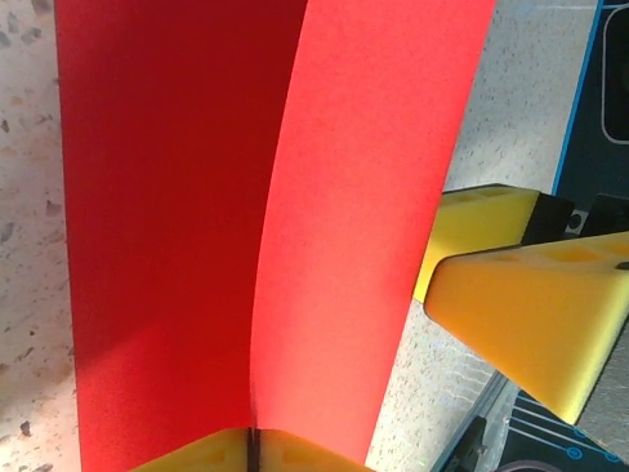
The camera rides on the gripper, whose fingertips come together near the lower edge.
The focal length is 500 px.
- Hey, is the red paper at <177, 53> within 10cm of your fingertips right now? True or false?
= True.
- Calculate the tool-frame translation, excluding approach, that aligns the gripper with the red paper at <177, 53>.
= Left 1.2cm and up 6.8cm.
